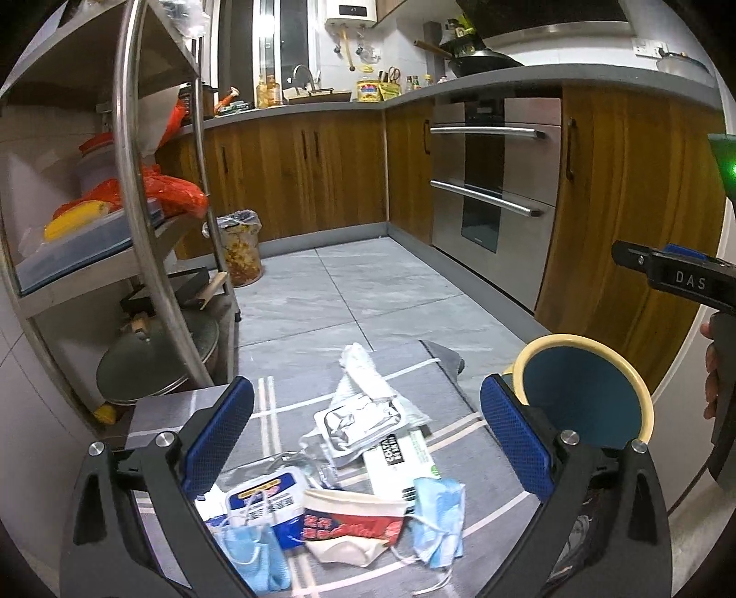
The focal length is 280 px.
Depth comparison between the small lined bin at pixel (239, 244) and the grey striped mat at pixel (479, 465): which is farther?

the small lined bin

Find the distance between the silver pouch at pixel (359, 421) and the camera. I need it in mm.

305 mm

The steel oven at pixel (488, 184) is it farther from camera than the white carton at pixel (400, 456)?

yes

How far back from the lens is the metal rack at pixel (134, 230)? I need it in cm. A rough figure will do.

27 cm

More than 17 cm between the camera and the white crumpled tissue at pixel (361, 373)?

yes

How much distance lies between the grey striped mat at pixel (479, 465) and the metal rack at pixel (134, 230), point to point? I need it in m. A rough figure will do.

0.52 m

